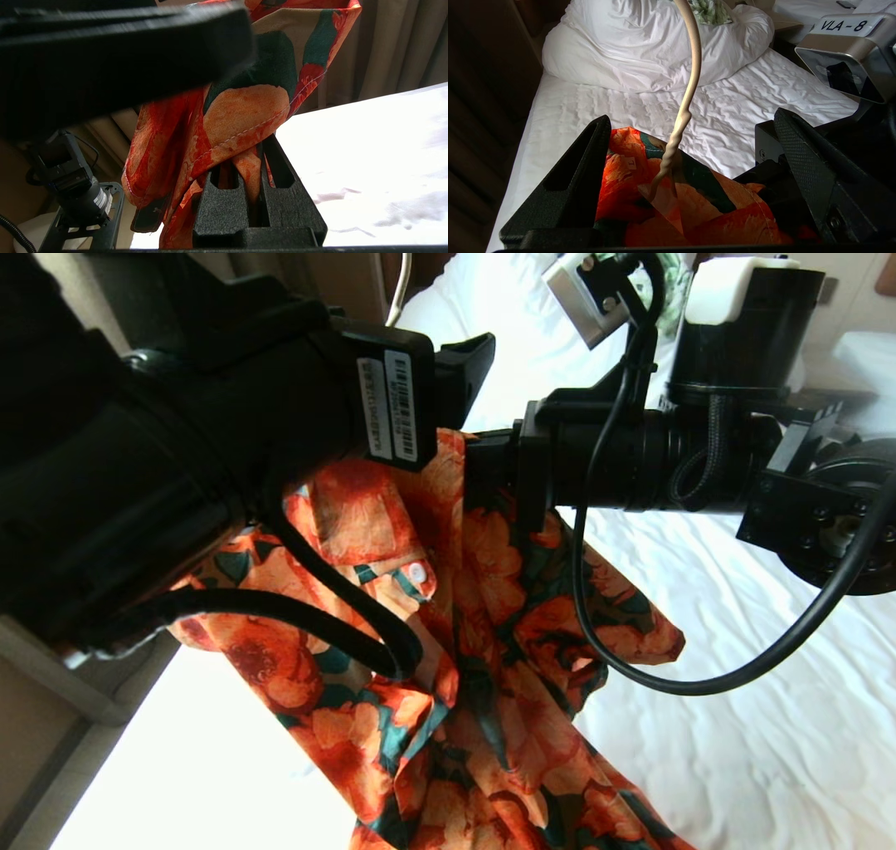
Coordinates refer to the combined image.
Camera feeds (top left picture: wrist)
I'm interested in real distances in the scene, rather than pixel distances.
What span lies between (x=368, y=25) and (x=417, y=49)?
26.1 cm

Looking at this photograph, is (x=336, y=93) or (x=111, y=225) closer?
(x=111, y=225)

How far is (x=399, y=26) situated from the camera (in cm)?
103.7

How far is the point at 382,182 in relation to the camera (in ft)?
1.415

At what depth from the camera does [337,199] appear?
43.2 cm

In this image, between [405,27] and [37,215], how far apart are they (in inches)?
90.83

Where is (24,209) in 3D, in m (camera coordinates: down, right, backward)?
(0.494, -1.200, -1.344)

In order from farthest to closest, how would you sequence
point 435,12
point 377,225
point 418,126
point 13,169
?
point 13,169 > point 435,12 > point 418,126 > point 377,225

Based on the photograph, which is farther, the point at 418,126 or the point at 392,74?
the point at 392,74

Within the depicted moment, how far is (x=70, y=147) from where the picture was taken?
1.414ft

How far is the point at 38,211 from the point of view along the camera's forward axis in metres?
1.410

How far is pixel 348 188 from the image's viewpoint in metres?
0.441

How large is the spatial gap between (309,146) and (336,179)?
10.6 cm

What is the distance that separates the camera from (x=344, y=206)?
1.375ft

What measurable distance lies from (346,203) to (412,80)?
116.0 cm

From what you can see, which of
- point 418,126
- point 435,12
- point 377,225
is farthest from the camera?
point 435,12

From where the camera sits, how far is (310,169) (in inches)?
19.56

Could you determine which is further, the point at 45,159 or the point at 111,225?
the point at 111,225

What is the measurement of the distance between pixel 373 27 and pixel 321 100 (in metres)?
0.486

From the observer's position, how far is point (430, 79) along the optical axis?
46.59 inches

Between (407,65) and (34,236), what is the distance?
2.180m

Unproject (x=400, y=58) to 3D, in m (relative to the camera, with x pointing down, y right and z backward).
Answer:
(-0.353, 0.912, -1.150)

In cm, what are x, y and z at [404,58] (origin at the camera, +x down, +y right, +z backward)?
(-35.9, 94.9, -117.2)
